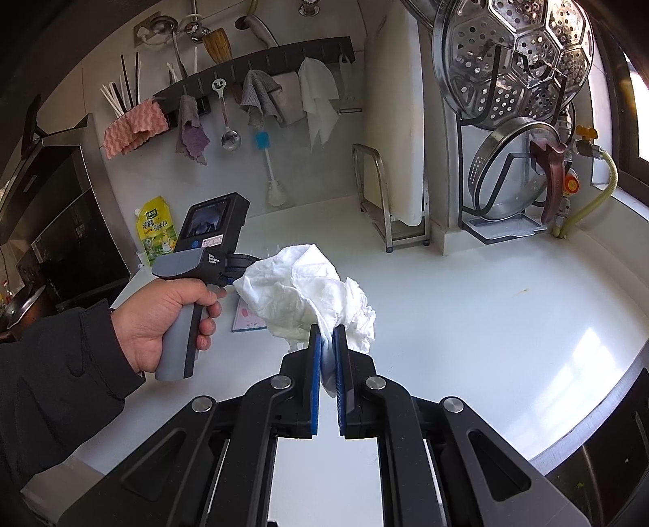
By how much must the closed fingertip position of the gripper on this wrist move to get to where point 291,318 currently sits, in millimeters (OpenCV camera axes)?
(-19, -14, 2)

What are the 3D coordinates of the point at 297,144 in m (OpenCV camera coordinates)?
(-0.065, -0.295, 0.502)

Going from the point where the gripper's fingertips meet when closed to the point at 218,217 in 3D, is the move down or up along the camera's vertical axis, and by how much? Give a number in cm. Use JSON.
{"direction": "up", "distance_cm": 10.4}

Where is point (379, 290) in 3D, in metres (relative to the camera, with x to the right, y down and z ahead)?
(0.074, 0.020, 0.339)

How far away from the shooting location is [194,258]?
20.4 centimetres

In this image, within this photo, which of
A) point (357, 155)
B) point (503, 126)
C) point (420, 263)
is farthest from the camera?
point (357, 155)

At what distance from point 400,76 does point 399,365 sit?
353 millimetres

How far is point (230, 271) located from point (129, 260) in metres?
0.573

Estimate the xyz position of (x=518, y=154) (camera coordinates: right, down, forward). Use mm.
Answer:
(225, -143, 200)

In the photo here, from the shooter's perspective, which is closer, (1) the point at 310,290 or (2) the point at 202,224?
(1) the point at 310,290

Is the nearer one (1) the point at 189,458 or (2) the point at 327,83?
(1) the point at 189,458

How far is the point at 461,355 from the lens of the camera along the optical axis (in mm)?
225

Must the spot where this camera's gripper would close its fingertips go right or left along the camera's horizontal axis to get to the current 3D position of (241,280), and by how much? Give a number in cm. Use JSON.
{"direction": "left", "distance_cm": 5.3}

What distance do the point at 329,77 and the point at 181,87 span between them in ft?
1.041

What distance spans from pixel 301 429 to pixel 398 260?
0.353m

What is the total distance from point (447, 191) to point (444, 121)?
0.360 feet

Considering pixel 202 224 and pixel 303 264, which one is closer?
pixel 303 264

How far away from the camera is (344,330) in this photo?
11.6 cm

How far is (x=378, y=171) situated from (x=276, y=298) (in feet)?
0.928

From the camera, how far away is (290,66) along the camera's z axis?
36.8 centimetres

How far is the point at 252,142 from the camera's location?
49.0 centimetres

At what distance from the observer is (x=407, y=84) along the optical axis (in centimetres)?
22.9

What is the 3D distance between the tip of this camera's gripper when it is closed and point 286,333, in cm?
2.4

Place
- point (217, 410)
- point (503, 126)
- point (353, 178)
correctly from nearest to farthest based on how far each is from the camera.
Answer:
point (217, 410), point (503, 126), point (353, 178)

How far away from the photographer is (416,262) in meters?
0.377

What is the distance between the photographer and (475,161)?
25.5 centimetres

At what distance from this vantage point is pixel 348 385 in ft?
0.265
